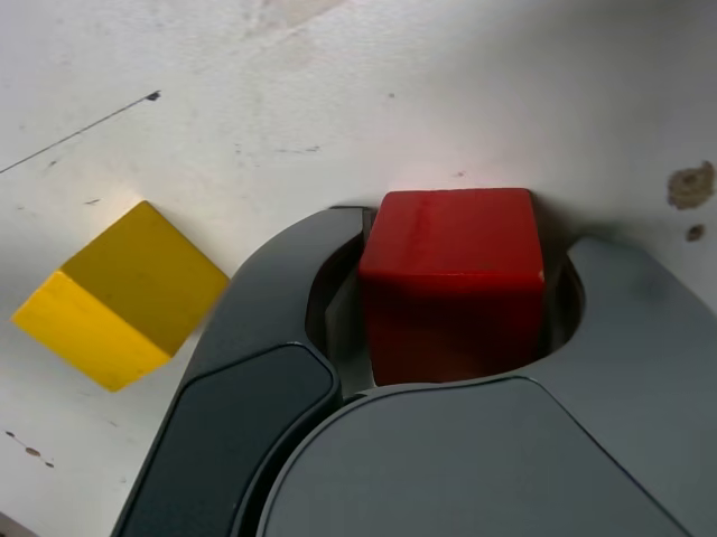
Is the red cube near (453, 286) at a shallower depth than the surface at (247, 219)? yes
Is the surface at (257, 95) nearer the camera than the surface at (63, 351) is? yes
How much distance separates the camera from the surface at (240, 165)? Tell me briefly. About 0.131 metres from the camera.
